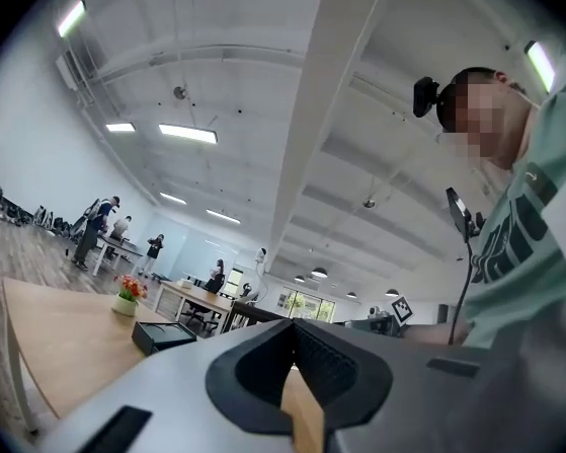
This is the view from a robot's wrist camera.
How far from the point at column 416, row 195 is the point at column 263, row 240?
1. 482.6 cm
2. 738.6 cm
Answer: 1
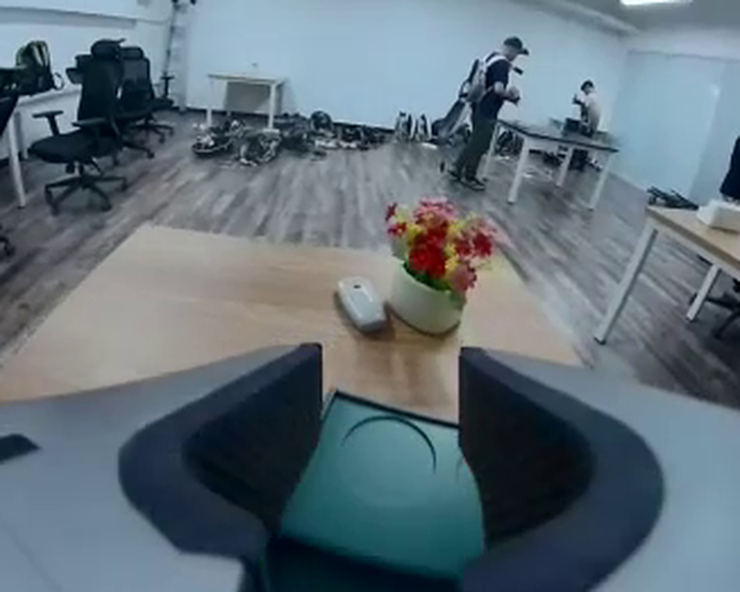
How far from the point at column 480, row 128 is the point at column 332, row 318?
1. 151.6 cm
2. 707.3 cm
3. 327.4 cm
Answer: 3
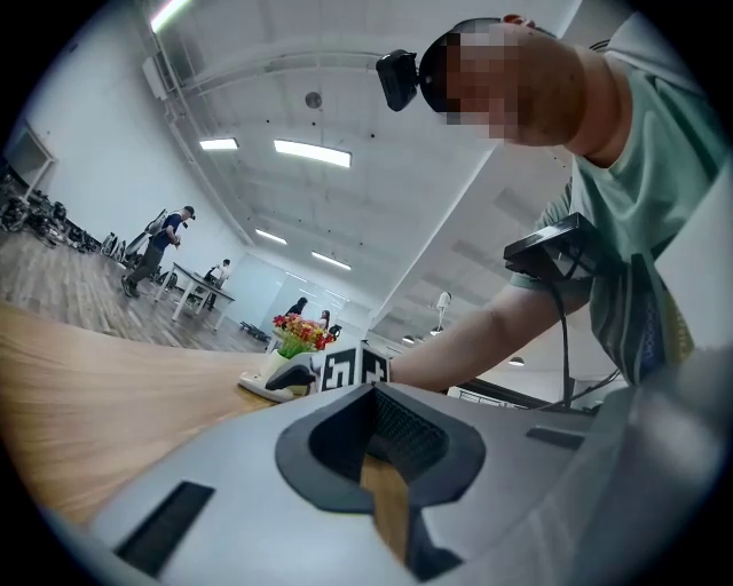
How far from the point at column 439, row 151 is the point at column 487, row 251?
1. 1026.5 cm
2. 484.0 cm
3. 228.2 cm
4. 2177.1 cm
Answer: 3
